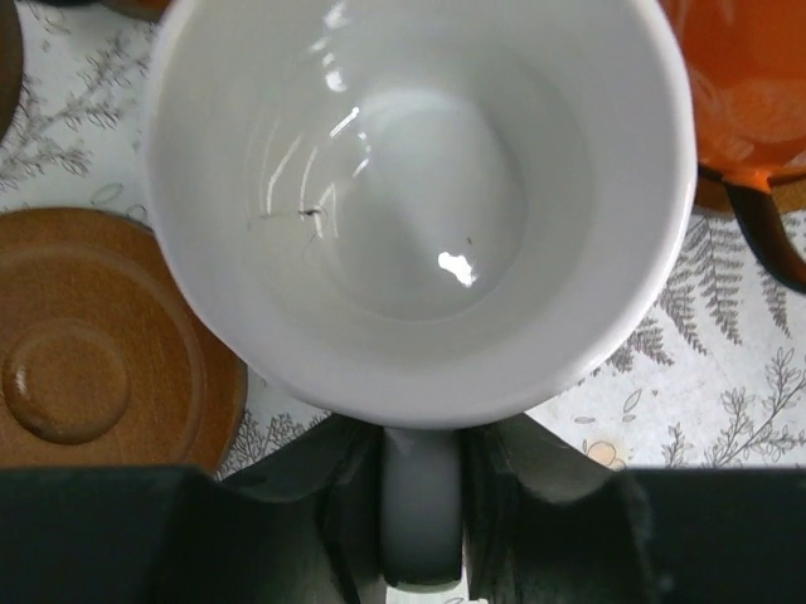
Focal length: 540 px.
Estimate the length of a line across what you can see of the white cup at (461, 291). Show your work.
Actual span ≈ 7.5 cm
Opposite edges: (183, 291), (658, 291)
Apparent span = 658 − 183 = 475 px
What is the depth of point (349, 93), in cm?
11.4
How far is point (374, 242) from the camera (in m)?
0.118
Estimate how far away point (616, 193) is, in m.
0.092
